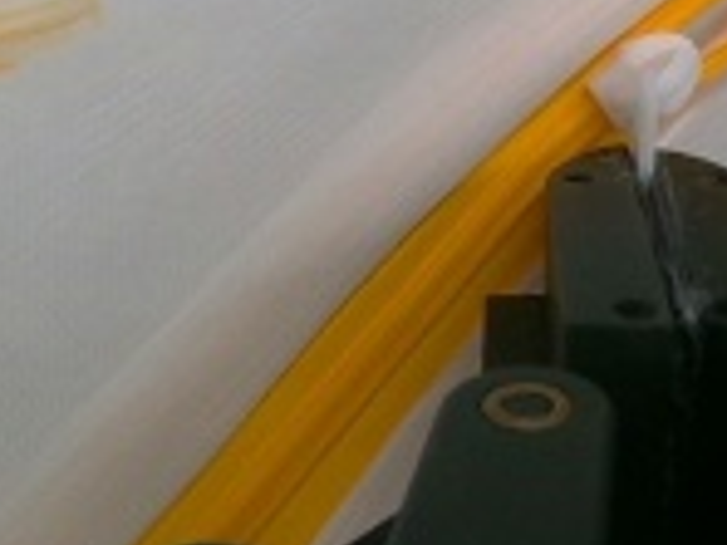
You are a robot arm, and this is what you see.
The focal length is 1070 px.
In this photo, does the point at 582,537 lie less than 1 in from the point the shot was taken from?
no
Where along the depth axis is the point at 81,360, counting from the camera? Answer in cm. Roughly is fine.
10 cm
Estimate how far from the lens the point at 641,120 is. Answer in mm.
116 mm
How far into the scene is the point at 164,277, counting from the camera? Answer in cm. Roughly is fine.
10 cm
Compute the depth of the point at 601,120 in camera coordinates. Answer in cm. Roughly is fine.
12 cm
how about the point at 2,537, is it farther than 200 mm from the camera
no
